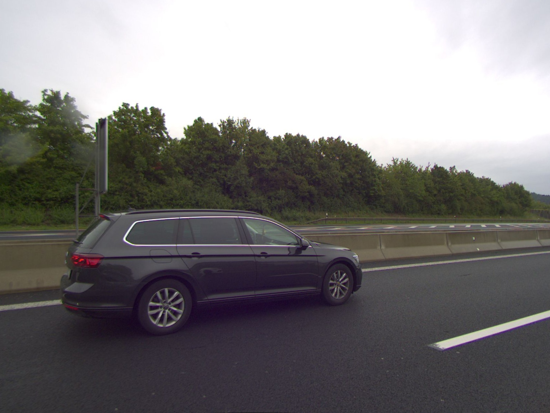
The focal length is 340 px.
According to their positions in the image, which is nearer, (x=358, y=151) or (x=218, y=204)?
(x=218, y=204)

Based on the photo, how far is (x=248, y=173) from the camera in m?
48.9

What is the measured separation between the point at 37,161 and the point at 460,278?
35592mm

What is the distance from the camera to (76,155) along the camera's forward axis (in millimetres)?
31327

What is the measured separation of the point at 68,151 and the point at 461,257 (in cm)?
3408

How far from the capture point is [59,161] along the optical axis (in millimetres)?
29436

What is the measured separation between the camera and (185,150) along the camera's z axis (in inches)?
1581

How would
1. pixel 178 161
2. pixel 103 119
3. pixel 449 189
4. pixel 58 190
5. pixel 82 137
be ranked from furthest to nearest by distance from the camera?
1. pixel 449 189
2. pixel 178 161
3. pixel 82 137
4. pixel 58 190
5. pixel 103 119

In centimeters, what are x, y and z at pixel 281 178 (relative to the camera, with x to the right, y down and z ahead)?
(82, -346, 4436)

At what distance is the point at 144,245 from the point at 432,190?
74964 millimetres

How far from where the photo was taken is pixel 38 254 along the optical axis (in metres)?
3.22

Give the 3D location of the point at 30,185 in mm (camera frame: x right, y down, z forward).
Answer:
(-20691, -1699, 27475)

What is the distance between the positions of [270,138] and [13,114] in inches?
1229

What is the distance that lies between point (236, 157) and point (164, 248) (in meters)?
38.7

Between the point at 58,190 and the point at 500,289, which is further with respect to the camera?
the point at 58,190

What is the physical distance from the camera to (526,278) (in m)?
7.96

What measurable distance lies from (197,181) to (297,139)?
18.3 metres

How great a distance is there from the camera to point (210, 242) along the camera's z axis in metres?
4.30

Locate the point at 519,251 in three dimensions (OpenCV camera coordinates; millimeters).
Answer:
(9092, 1623, 13131)

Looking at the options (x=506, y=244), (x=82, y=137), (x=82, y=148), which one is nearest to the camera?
(x=506, y=244)

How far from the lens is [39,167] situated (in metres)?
28.8

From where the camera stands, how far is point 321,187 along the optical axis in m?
49.8

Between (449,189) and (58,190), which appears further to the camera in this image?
(449,189)
